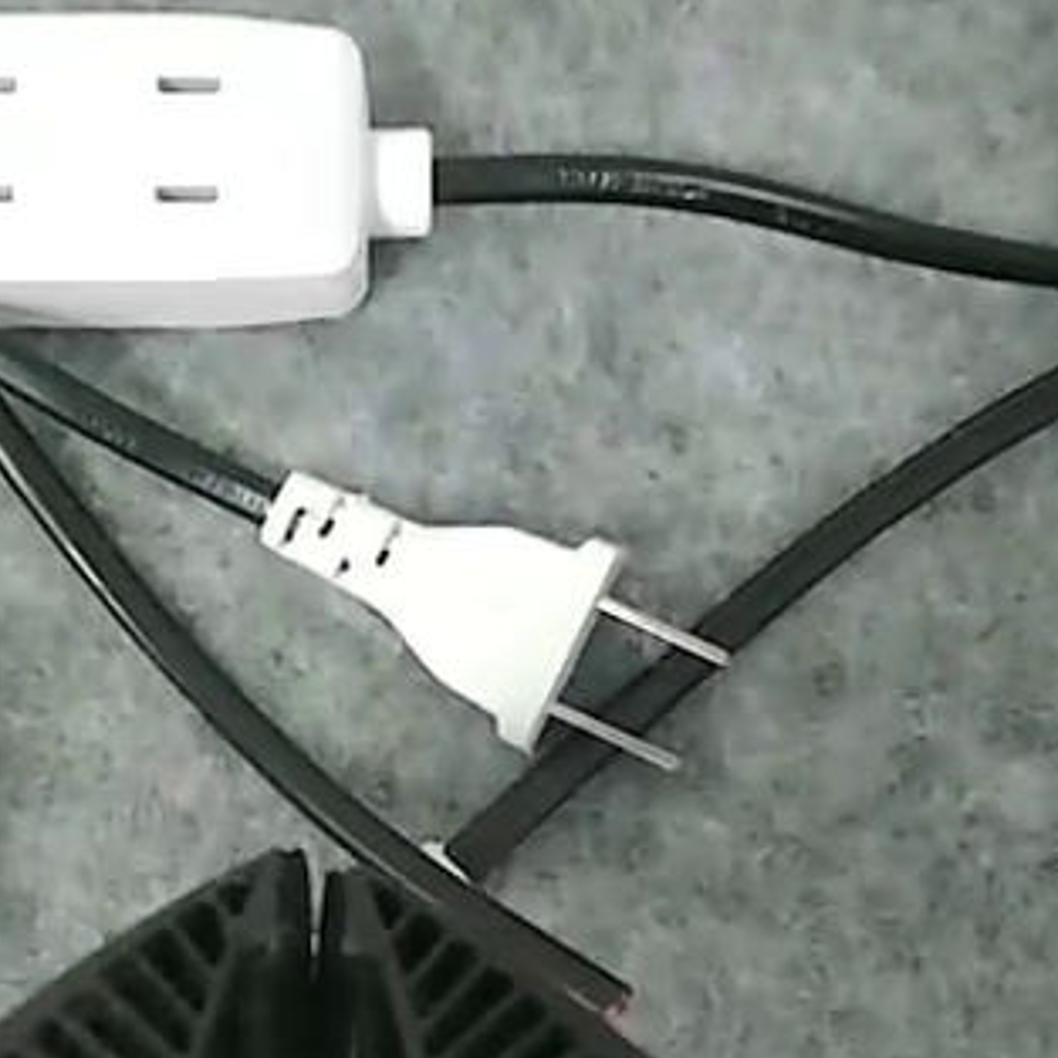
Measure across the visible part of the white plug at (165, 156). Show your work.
Real size ≈ 3.3 cm
Edge pixels: (163, 327), (168, 13)
Size in pixels = sqrt((168 - 163)^2 + (327 - 13)^2) = 314 px
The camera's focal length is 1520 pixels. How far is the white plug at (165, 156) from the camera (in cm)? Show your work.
Depth = focal length * real size / size in pixels = 1520 * 3.3 / 314 = 16.0 cm
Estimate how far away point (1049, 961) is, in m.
0.169
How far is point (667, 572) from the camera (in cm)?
17.6
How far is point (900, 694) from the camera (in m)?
0.173
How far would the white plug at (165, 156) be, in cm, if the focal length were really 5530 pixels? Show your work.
Depth = focal length * real size / size in pixels = 5530 * 3.3 / 314 = 58.1 cm
